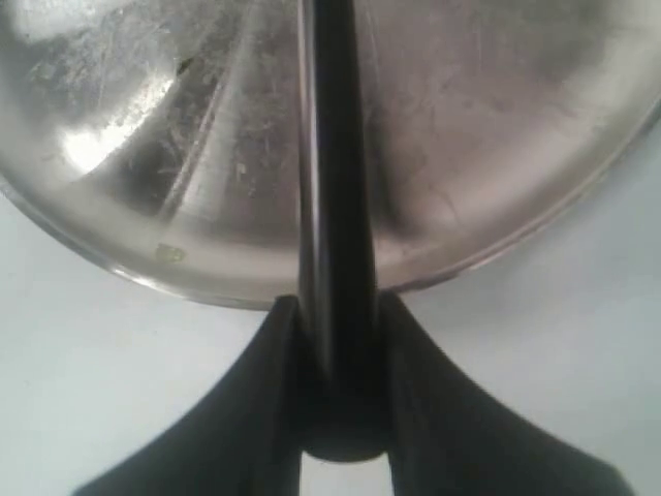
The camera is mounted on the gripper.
Please tell me the depth of the knife at pixel (331,196) as seen from the camera. (Unit: m) 0.116 meters
Say the depth of the surface at (96,448). (Unit: m) 0.191 meters
Which one's further back, the surface at (322,246) or the surface at (651,436)? the surface at (651,436)
Would you say the surface at (537,330) lies more than 0.071 meters from where the camera is? Yes or no? yes
